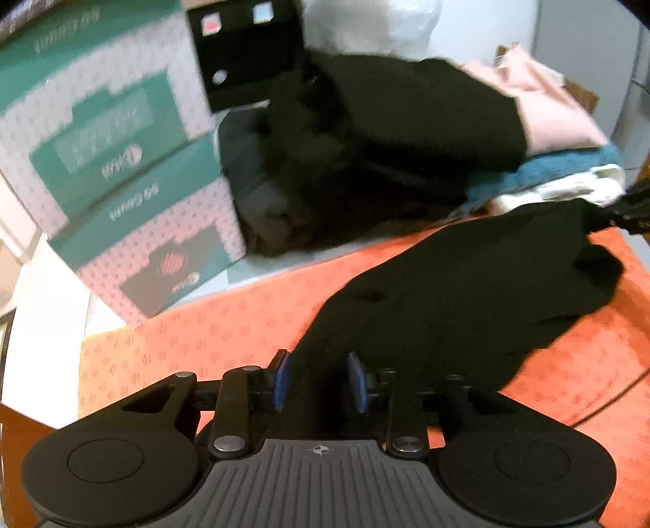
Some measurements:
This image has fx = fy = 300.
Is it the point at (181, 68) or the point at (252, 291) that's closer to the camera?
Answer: point at (181, 68)
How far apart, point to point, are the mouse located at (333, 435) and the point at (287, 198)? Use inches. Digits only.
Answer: Mouse not found.
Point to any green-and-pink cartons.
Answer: (121, 162)
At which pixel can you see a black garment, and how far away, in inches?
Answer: (466, 293), 8.2in
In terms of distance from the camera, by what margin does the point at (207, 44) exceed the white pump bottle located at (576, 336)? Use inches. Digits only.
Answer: No white pump bottle in this image.
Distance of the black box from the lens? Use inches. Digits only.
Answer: 20.5
